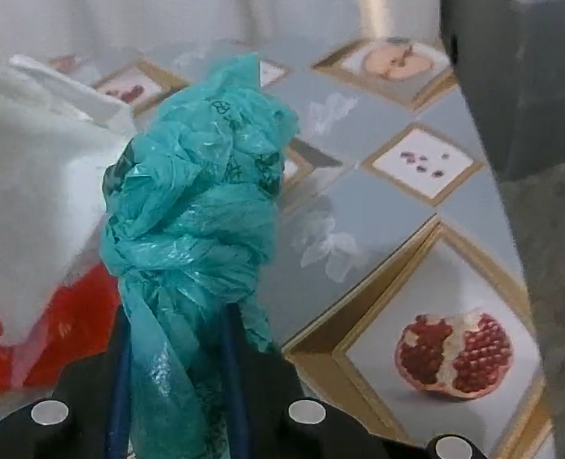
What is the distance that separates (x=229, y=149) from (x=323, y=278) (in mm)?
165

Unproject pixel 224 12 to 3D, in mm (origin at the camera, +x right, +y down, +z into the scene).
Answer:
(-121, -512, 1054)

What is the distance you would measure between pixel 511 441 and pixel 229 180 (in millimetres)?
173

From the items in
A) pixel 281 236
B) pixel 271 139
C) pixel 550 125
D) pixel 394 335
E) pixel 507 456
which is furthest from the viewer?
pixel 550 125

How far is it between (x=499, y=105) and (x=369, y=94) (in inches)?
24.47

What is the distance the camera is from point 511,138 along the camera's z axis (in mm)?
867

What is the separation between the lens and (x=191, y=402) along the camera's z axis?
0.10 metres

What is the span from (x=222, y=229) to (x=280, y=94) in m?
0.32

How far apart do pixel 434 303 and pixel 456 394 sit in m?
0.05

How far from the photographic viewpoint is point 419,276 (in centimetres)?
25.4

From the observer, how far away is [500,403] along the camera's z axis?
196 millimetres

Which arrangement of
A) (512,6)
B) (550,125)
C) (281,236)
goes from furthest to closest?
(550,125), (512,6), (281,236)

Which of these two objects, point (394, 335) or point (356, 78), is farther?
point (356, 78)

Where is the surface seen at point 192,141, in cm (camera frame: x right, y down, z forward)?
(-2.0, -2.0, 10.6)

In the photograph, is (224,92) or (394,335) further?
(394,335)

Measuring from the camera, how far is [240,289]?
113 millimetres

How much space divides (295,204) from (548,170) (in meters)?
0.85

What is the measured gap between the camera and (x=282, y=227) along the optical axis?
11.69 inches

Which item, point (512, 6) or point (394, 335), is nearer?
point (394, 335)

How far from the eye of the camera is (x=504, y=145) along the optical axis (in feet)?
2.95

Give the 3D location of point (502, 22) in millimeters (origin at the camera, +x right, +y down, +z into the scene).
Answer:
(412, -354, 747)

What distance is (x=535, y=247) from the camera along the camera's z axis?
803 mm

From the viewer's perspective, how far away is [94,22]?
1.05 metres
